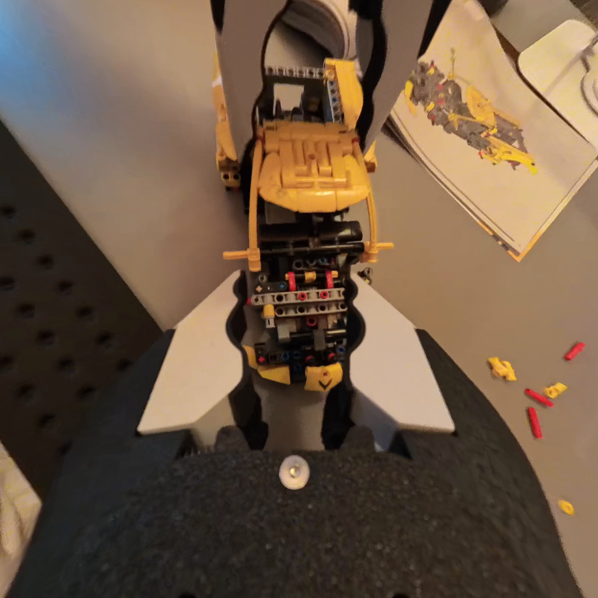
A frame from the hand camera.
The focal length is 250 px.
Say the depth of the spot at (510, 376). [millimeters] 211
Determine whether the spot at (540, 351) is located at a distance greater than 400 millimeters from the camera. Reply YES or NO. NO.
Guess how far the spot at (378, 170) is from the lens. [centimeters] 24.3
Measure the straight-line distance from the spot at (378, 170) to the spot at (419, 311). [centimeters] 14.1
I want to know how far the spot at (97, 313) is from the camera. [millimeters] 161
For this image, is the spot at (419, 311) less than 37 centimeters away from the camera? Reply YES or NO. YES.
